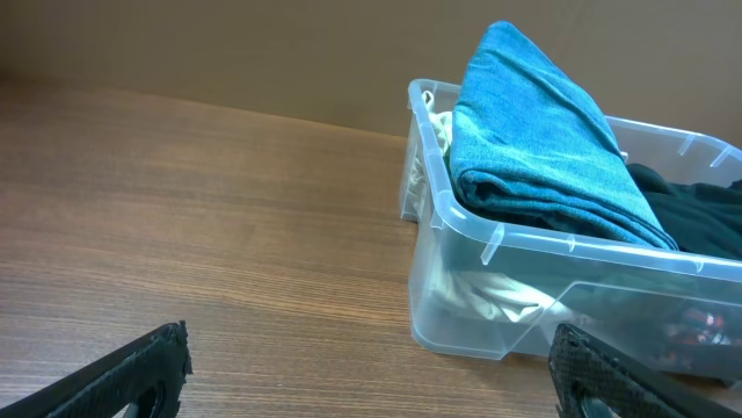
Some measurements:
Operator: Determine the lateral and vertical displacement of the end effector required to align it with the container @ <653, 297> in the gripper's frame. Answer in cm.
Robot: Move 18.4 cm right and 8.6 cm down.
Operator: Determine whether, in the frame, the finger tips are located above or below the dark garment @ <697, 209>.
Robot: The finger tips appear below the dark garment @ <697, 209> in the frame.
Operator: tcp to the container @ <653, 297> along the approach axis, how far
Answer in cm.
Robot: Roughly 12.3 cm ahead of the tips.
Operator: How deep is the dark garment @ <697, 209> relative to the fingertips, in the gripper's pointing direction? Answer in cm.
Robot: Close to 24.0 cm.
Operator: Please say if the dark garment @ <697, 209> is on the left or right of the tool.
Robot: That's right.
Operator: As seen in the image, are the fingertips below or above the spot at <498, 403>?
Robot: In the image, the fingertips are above the spot at <498, 403>.
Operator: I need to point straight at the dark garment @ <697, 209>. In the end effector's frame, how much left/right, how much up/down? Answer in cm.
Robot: You'd move 30.2 cm right and 7.9 cm down.
